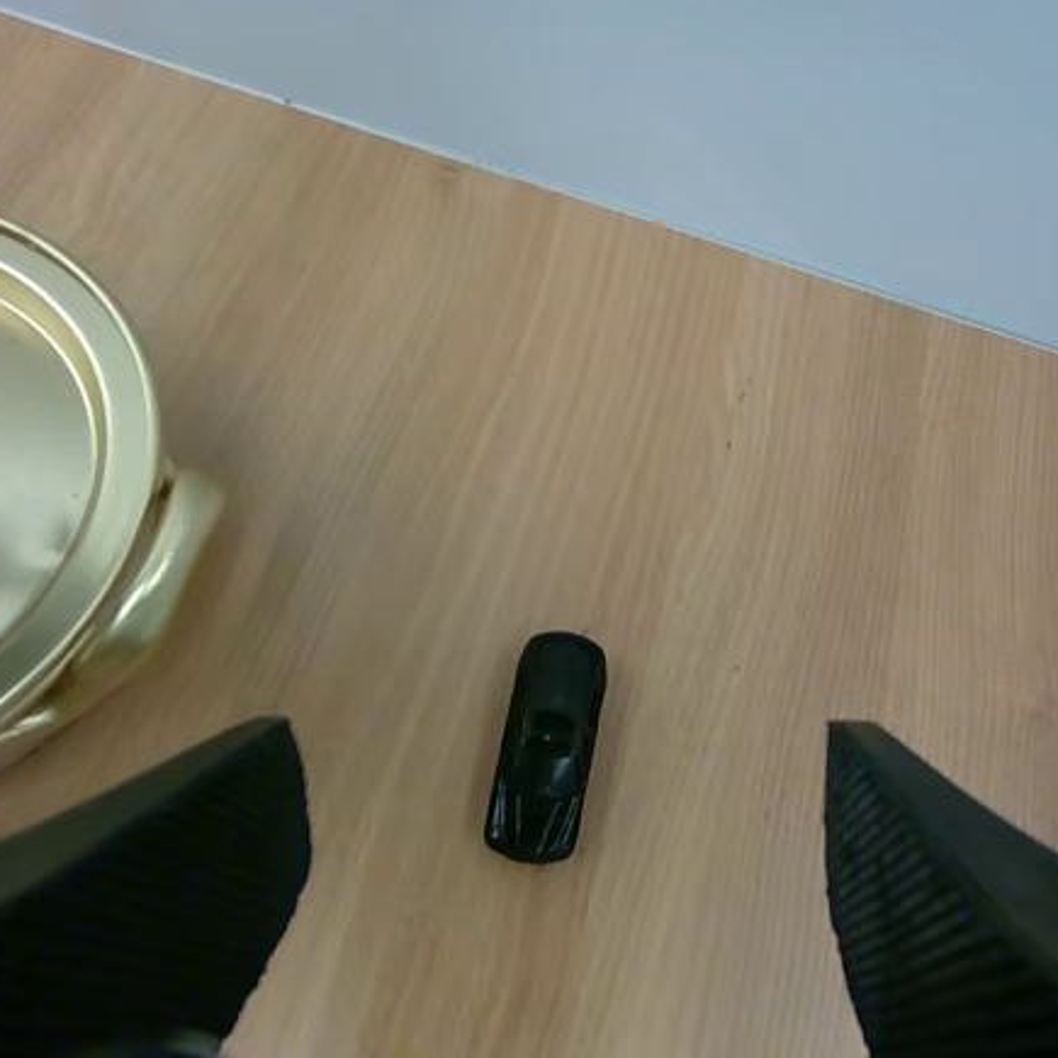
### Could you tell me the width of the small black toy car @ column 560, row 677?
Approximately 1.1 in

